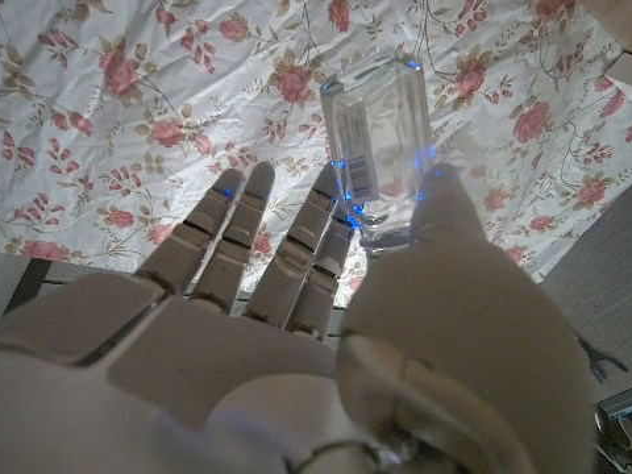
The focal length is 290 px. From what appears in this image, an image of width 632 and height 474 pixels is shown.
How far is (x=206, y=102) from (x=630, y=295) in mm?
2077

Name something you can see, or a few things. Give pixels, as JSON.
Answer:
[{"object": "salt shaker", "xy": [378, 141]}]

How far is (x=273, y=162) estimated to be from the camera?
1.962ft

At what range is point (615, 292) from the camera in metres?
1.601

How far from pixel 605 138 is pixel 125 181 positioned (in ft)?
3.747

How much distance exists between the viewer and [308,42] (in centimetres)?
49.7

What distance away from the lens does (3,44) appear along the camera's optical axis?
1.284ft

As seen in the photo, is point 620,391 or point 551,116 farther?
point 620,391

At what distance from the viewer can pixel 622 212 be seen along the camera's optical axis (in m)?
1.610

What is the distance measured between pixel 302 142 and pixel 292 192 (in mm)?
116

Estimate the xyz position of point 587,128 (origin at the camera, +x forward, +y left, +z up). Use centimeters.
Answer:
(79.1, -66.7, 24.6)

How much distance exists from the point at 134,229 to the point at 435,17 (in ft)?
2.259

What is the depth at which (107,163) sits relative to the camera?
0.528 m

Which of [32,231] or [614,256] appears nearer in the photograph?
[32,231]

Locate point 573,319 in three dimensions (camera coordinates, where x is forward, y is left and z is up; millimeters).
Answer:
(1729, -1413, -426)

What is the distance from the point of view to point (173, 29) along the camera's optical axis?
1.414ft

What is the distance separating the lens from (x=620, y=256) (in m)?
1.602

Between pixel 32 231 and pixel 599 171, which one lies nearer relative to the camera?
pixel 32 231
